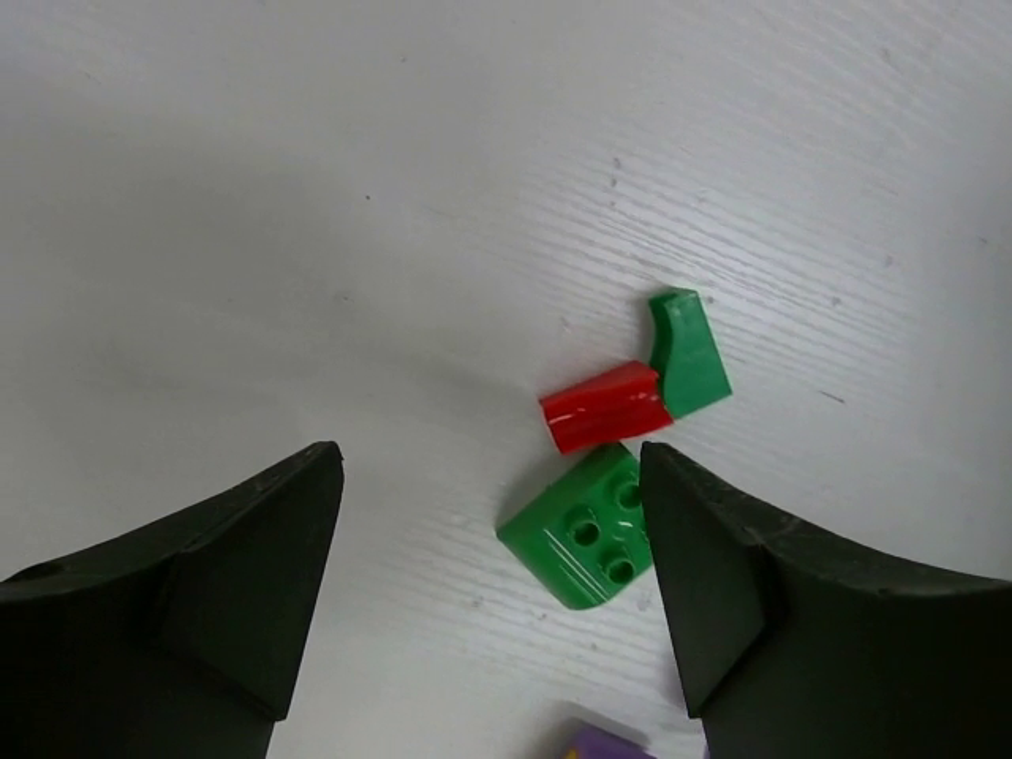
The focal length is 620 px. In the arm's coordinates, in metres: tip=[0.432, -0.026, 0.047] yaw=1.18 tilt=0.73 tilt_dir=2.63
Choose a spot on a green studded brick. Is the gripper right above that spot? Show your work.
Green studded brick: at (582, 546)
Spot straight below the gripper: (478, 425)
Offset right in the picture: about 0.026 m
Offset up in the picture: about -0.030 m
Picture right, in the arm's axes = (cos(yaw), sin(yaw)) = (cos(1.18), sin(1.18)) = (0.381, 0.925)
Picture up, in the arm's axes = (-sin(yaw), cos(yaw)) = (-0.925, 0.381)
Move = offset right * picture right + offset up * picture up = 0.026 * (0.381, 0.925) + (-0.030) * (-0.925, 0.381) = (0.038, 0.013) m
Target = tip + move = (0.432, -0.026) + (0.038, 0.013) = (0.470, -0.013) m
Length of the move = sqrt(0.038^2 + 0.013^2) = 0.040 m
Lined up (within 0.02 m)? 0.040 >= 0.02, so no
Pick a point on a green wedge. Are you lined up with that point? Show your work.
Green wedge: at (690, 345)
Spot straight below the gripper: (478, 425)
Offset right in the picture: about 0.057 m
Offset up in the picture: about 0.025 m
Picture right, in the arm's axes = (cos(yaw), sin(yaw)) = (cos(1.18), sin(1.18)) = (0.381, 0.925)
Picture up, in the arm's axes = (-sin(yaw), cos(yaw)) = (-0.925, 0.381)
Move = offset right * picture right + offset up * picture up = 0.057 * (0.381, 0.925) + 0.025 * (-0.925, 0.381) = (-0.001, 0.062) m
Target = tip + move = (0.432, -0.026) + (-0.001, 0.062) = (0.431, 0.036) m
Length of the move = sqrt((-0.001)^2 + 0.062^2) = 0.062 m
Lined up (within 0.02 m)? 0.062 >= 0.02, so no
